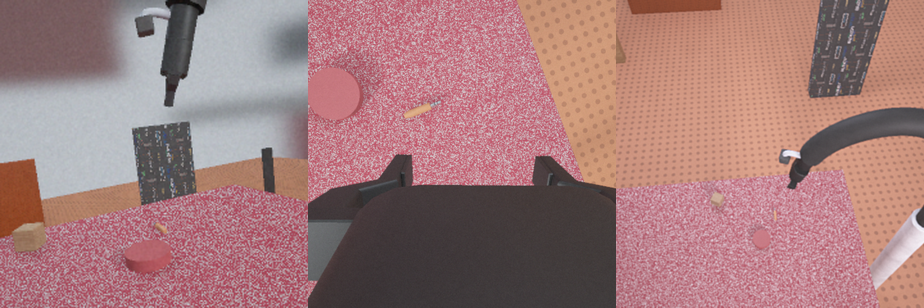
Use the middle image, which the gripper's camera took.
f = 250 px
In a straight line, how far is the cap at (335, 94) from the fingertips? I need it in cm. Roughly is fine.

23 cm

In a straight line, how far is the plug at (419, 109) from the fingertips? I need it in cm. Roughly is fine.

20 cm

